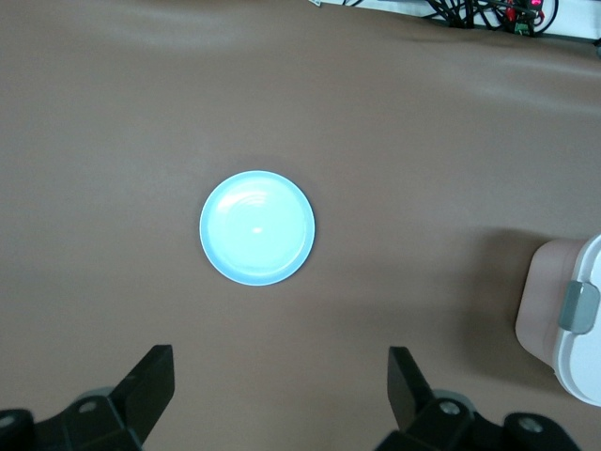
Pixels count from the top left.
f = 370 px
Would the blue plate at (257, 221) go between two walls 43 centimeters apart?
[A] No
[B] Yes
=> B
